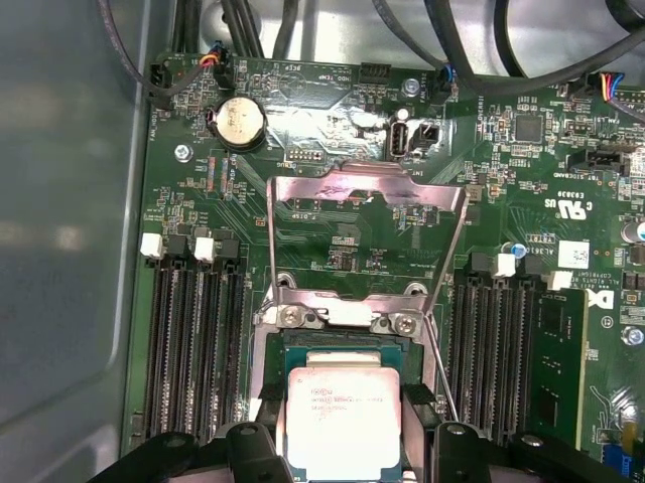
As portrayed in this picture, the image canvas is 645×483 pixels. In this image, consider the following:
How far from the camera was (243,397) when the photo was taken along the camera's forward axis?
167 mm

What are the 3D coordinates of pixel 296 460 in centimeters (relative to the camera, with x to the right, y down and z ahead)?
(-0.9, 7.9, 14.6)

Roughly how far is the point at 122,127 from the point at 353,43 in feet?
0.360

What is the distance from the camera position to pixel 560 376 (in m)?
0.145

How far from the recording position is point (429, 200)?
6.65 inches

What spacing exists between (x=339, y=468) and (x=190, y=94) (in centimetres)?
16.4

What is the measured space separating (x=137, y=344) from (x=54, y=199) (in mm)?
73

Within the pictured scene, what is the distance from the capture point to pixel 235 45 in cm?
18.4

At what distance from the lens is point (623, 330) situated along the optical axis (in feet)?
0.555

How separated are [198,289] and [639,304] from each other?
18.9 centimetres

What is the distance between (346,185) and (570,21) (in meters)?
0.138

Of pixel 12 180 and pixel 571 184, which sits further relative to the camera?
pixel 571 184

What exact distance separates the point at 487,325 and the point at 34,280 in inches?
6.41

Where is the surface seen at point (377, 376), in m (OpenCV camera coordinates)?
(0.021, 0.049, 0.150)

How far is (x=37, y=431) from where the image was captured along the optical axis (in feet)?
0.392

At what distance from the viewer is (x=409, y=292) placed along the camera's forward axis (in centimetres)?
16.9

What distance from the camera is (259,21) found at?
0.623 feet

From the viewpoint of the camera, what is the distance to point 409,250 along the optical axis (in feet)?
0.559

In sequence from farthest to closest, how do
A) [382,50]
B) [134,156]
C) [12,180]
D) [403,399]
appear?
[382,50] → [134,156] → [403,399] → [12,180]

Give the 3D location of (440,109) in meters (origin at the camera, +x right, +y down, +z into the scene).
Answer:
(0.052, -0.060, 0.173)

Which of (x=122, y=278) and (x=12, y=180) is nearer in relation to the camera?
(x=12, y=180)

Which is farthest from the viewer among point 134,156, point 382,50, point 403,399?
point 382,50
